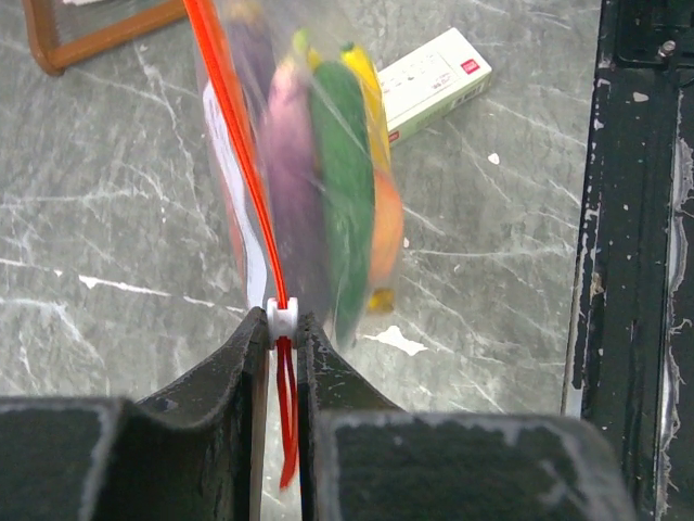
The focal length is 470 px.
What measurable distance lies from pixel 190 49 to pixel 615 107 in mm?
412

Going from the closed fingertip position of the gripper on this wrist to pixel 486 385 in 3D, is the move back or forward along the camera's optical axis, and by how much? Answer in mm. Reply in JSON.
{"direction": "forward", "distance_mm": 220}

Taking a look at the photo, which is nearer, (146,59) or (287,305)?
(287,305)

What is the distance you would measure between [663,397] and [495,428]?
0.391 meters

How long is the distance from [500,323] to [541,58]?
24.6 centimetres

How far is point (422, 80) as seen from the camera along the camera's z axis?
0.406 m

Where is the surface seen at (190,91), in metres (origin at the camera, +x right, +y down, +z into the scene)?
(-0.163, -0.175, 0.472)

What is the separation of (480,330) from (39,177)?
18.12 inches

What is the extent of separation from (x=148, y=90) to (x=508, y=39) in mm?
362

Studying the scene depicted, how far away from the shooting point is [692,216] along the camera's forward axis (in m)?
0.381

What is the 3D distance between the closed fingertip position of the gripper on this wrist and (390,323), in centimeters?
24.8

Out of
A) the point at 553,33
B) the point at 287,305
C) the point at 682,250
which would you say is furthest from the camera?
the point at 553,33

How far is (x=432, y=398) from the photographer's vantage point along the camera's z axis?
369 mm

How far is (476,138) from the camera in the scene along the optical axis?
42.4 cm

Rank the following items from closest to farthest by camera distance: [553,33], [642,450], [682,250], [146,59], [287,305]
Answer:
1. [287,305]
2. [642,450]
3. [682,250]
4. [553,33]
5. [146,59]

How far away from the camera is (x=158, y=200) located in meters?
0.442

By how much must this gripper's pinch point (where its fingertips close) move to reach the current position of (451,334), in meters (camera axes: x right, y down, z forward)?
(0.102, 0.041, 0.233)

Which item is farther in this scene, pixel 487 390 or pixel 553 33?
pixel 553 33

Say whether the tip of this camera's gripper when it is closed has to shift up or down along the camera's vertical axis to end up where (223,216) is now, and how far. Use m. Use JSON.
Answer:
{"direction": "up", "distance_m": 0.059}

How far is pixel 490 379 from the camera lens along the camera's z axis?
0.369 m

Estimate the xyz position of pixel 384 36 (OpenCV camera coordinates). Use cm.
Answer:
(3.6, -22.0, 46.4)

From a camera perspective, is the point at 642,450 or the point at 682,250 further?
the point at 682,250

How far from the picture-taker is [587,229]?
392 millimetres

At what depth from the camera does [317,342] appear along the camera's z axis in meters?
0.111

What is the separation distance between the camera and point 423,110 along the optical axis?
40.0 centimetres

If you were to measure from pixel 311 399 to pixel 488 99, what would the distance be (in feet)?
1.356

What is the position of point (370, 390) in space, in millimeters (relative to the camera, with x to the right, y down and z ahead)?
(4, 24, 86)
